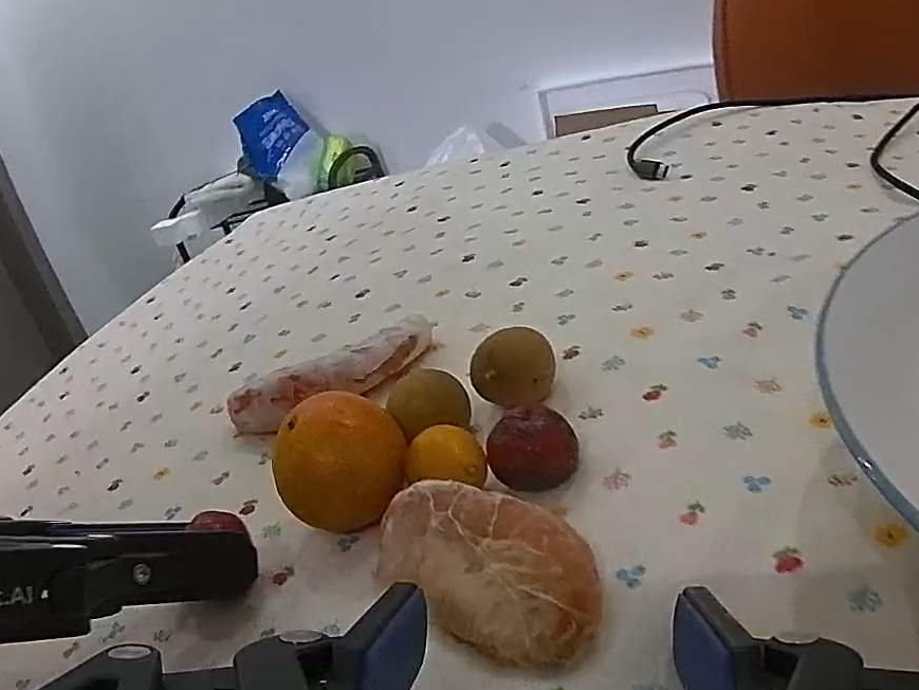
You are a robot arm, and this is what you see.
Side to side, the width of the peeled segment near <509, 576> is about 36 mm.
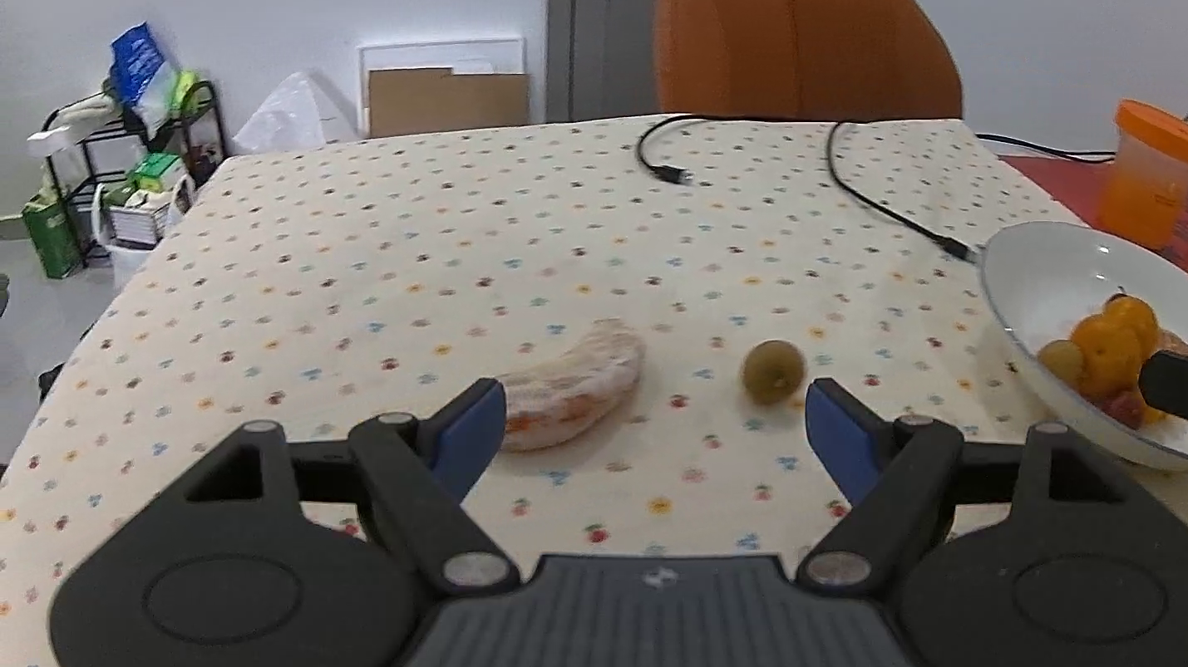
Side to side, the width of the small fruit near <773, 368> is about 27 mm.
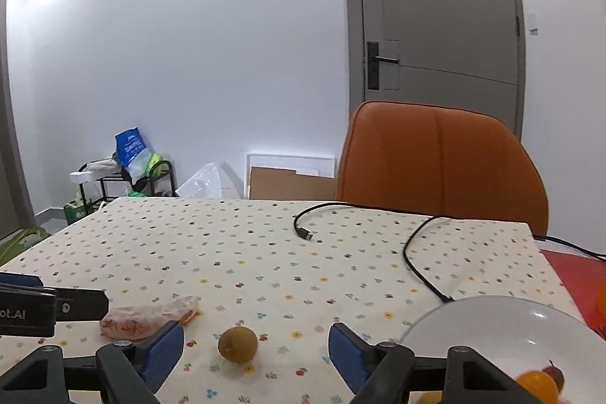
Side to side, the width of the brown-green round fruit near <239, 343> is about 28 mm.
